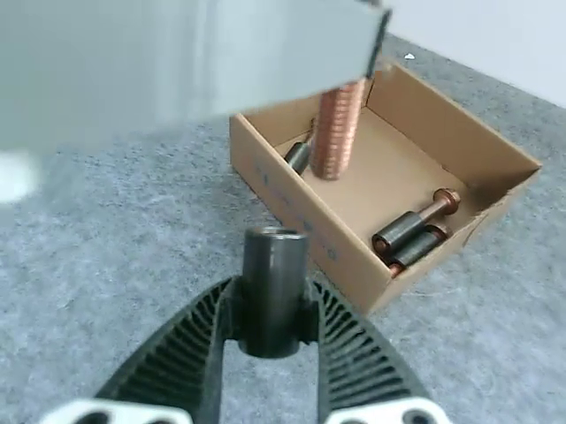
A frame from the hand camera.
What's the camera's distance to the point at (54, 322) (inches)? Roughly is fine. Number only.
9
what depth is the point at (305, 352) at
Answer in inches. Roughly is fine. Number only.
9
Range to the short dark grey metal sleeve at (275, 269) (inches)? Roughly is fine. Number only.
4
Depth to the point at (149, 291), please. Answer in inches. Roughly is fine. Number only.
9
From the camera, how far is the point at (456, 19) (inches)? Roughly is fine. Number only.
16
